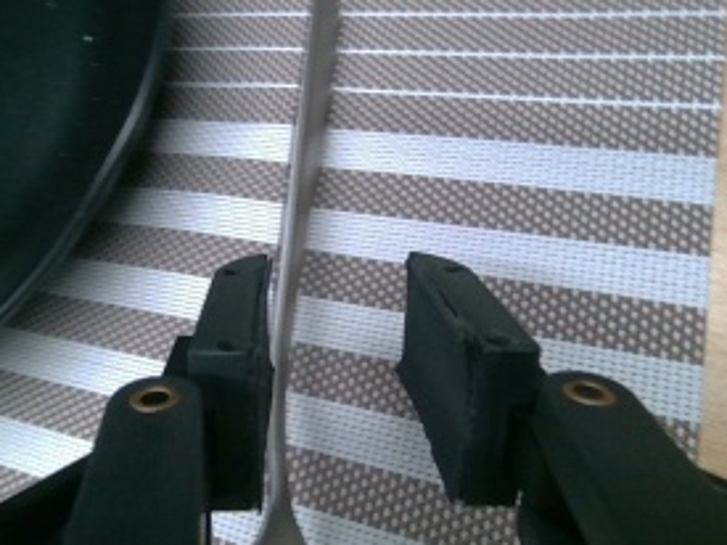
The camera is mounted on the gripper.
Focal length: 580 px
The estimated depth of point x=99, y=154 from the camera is 5.2 inches.
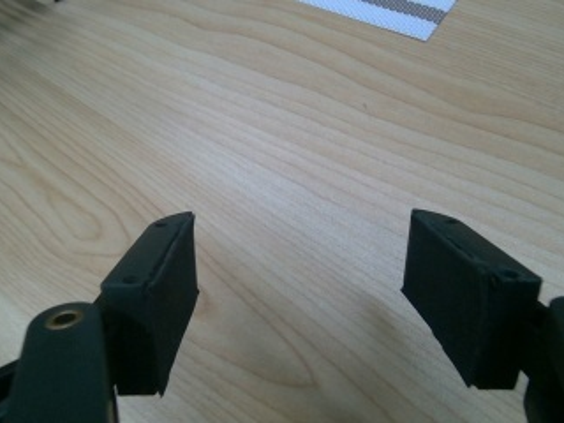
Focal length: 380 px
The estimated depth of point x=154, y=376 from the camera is 2.7 inches.
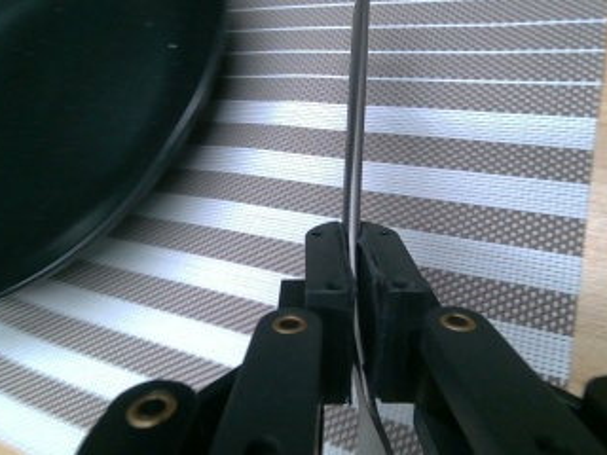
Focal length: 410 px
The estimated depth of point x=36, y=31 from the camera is 8.7 inches.
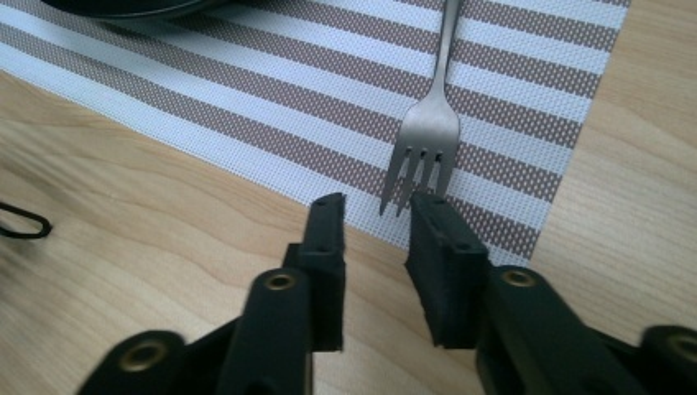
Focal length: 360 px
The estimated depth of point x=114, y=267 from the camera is 6.0 inches.
